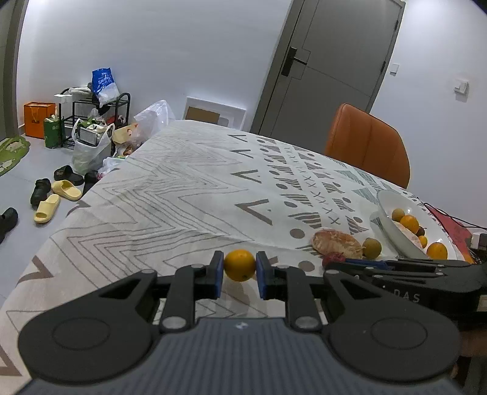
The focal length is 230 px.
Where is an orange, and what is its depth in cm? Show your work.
Location: (239, 265)
Edge pixels: (239, 249), (239, 282)
Size in pixels = 282 - 249 = 33 px
Actual size ≈ 2.1 cm
Distance = focal length × actual size / size in pixels = 230 × 2.1 / 33 = 14.6 cm
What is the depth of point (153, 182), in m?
0.252
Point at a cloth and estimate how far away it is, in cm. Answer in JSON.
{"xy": [183, 194], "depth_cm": 24.8}
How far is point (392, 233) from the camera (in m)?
0.279
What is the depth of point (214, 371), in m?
0.041
